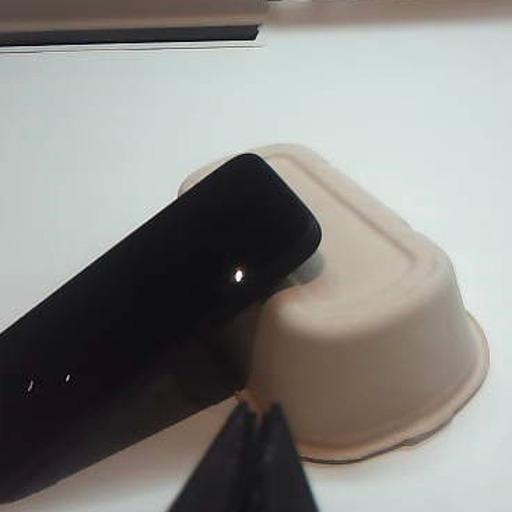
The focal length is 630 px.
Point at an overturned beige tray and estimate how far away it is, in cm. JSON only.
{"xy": [363, 323], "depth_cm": 23.9}
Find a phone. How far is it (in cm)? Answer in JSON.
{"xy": [137, 323], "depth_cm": 25.1}
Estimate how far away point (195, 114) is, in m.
0.52
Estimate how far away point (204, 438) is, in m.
0.26
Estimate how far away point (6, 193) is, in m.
0.43
